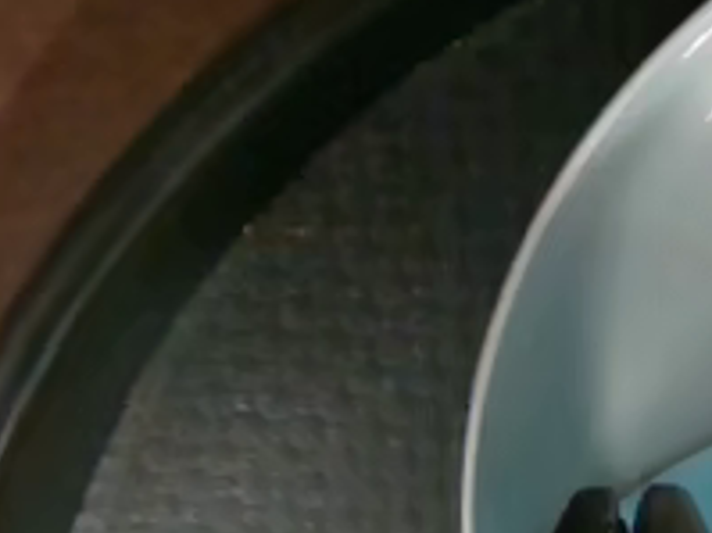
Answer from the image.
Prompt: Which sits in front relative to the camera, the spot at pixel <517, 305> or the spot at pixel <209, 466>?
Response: Checking the spot at pixel <517, 305> against the spot at pixel <209, 466>, the one with less depth is the spot at pixel <517, 305>.

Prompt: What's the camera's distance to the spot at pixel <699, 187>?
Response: From the look of it, the spot at pixel <699, 187> is 15.6 centimetres from the camera.

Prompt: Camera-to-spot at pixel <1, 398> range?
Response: The range from the camera to the spot at pixel <1, 398> is 17.8 centimetres.

